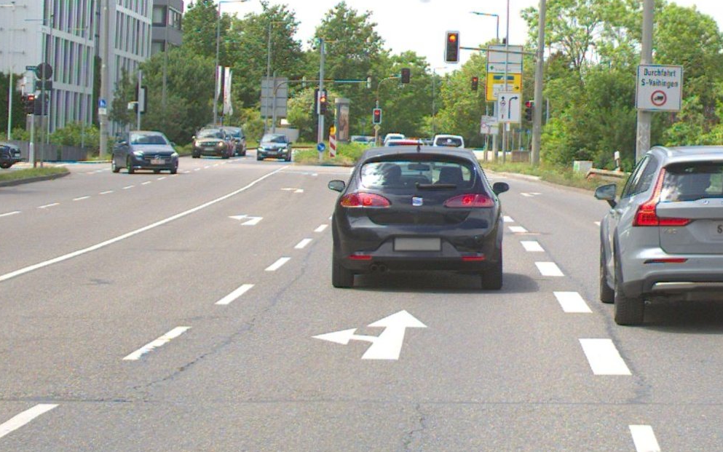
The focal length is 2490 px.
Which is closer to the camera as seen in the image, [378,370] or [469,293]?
[378,370]

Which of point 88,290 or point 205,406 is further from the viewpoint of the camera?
point 88,290

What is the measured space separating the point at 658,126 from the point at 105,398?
5856cm

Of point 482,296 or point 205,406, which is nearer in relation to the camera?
point 205,406

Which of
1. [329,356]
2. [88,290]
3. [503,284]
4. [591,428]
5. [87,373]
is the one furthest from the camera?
[503,284]

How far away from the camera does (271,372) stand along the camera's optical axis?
16328mm

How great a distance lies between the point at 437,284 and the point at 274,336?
6.99 meters

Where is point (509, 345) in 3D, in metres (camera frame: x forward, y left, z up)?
(18.65, -1.11, -0.89)

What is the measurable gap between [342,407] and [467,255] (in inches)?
389

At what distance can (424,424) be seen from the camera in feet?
43.8

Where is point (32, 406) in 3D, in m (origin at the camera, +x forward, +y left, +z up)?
(14.26, 1.87, -1.02)

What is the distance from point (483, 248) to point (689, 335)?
503 centimetres

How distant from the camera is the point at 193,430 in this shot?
12945mm

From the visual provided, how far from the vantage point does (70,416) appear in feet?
44.6

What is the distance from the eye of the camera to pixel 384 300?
23.7 metres

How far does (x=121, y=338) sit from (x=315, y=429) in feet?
19.6

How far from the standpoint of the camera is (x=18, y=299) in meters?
22.8

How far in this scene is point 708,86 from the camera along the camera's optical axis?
6710cm

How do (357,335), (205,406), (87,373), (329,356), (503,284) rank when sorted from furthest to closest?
(503,284) > (357,335) > (329,356) > (87,373) > (205,406)

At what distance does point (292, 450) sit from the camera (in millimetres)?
12221

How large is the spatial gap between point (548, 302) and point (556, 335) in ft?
13.5

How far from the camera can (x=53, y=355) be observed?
1725cm

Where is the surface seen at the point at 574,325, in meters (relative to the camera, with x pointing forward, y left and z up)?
(20.65, -1.77, -0.82)
